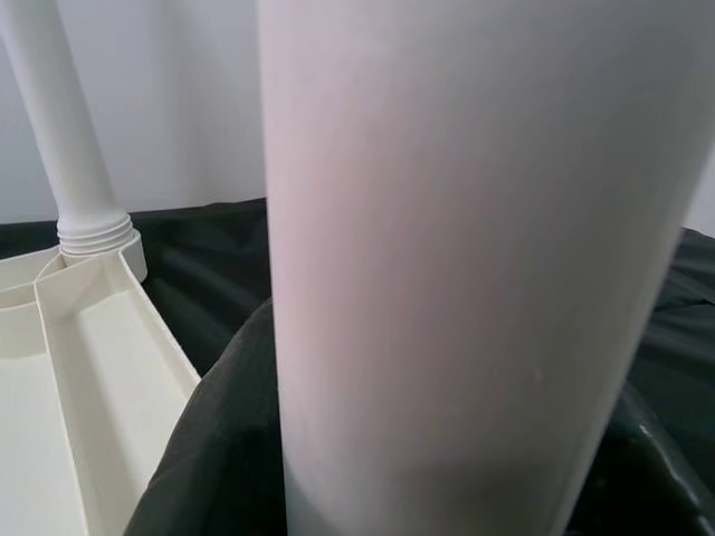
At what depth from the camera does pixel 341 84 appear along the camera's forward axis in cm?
4.3

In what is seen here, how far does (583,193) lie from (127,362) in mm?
270

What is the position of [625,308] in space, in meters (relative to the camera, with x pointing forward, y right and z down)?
(0.054, 0.032, 0.005)

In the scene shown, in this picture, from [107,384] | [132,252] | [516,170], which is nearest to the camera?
[516,170]

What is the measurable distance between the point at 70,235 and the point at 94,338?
0.292 feet

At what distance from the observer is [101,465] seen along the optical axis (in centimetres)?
20.3

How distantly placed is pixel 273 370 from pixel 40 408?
0.765ft

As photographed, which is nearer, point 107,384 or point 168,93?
point 107,384

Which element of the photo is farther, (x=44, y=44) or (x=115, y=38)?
(x=115, y=38)

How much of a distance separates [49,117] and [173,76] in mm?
177

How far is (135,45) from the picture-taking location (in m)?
0.433

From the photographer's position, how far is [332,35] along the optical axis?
0.137 ft

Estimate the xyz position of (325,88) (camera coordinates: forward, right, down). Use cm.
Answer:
(4.4, -0.3, -1.7)

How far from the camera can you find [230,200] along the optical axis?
19.57 inches

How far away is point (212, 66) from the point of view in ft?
1.470

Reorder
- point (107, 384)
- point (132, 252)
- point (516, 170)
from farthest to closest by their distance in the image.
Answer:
point (132, 252), point (107, 384), point (516, 170)

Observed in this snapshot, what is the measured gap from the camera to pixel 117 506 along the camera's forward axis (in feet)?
0.599

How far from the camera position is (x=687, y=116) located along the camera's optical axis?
0.149ft

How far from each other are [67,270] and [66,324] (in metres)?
0.043

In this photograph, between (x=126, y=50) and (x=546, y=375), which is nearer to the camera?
(x=546, y=375)

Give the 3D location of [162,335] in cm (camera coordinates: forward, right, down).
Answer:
(26.3, -11.5, 4.3)

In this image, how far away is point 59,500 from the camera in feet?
0.611
